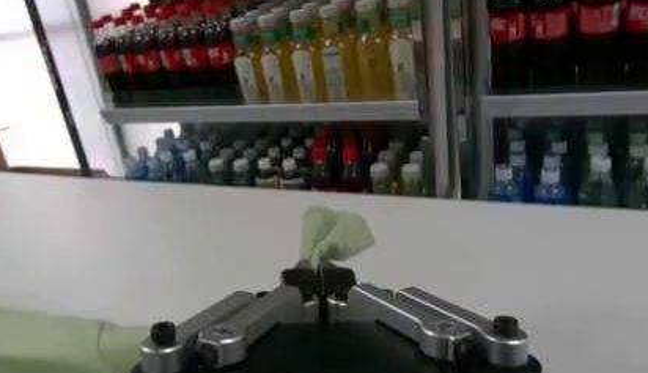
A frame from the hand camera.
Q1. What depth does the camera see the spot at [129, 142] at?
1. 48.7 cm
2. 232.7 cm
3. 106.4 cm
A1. 2

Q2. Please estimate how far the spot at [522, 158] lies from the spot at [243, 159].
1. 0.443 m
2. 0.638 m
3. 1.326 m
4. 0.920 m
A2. 2

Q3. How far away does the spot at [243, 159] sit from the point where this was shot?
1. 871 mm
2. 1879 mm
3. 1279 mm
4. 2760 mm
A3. 3

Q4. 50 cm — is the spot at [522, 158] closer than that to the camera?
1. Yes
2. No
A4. 2

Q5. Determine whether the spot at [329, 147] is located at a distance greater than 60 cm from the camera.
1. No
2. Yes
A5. 2

